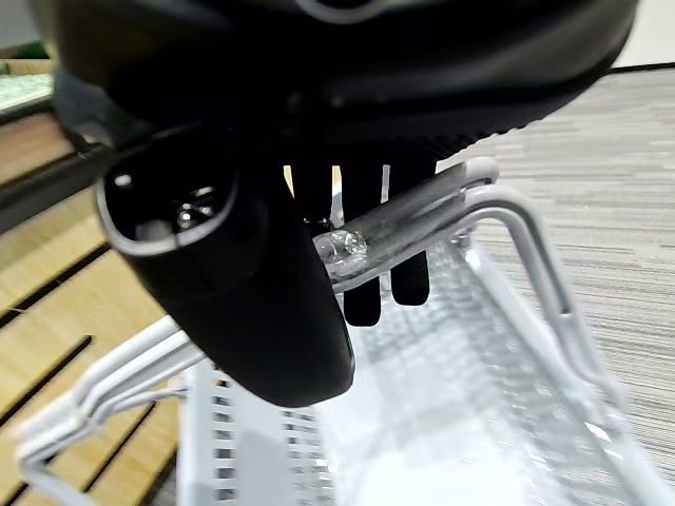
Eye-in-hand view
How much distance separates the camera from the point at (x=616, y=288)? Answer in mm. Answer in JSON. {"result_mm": 761}
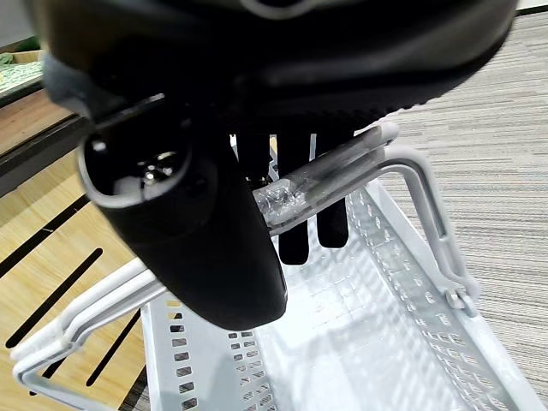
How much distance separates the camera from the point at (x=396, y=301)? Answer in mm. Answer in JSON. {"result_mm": 350}
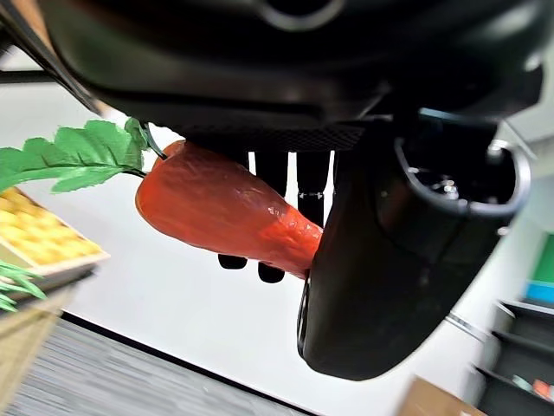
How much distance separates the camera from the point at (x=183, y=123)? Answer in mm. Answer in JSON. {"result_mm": 65}
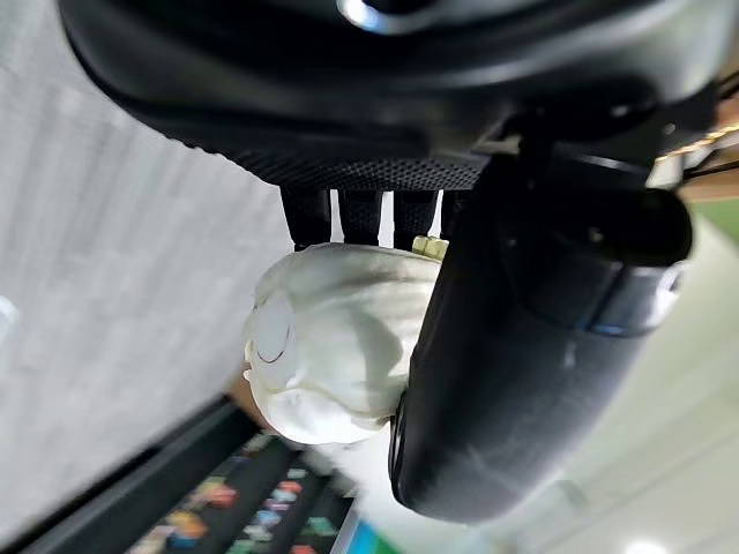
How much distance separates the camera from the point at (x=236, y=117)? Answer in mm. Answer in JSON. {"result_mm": 55}
